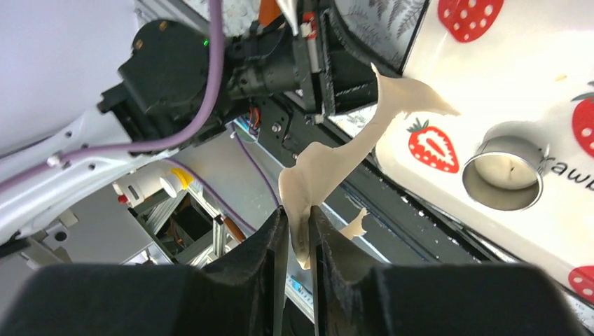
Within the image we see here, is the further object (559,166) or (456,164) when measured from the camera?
(456,164)

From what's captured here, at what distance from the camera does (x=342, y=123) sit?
0.389 meters

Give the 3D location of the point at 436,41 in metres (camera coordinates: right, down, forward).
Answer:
(0.119, -0.114, 0.263)

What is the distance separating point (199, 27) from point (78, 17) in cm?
22.9

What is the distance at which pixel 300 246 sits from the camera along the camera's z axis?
0.129 meters

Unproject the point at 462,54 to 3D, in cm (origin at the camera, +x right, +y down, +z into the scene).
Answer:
(13.9, -9.9, 25.6)

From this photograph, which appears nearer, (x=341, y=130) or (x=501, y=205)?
(x=501, y=205)

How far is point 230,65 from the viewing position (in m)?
0.266

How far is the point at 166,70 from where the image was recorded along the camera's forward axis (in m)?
0.208

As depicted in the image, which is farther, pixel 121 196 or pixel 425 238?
pixel 121 196

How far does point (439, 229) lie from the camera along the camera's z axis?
14.65 inches

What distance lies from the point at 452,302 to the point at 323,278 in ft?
0.199

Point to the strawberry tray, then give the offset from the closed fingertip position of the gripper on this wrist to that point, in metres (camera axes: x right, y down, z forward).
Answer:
[504,84], offset (0.170, -0.090, 0.098)

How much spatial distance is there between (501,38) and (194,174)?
29.72 inches

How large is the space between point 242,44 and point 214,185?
565 millimetres

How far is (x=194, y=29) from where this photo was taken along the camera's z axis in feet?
0.668

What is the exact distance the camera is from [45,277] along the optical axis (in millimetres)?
33

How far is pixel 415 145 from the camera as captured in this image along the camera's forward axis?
0.331 m
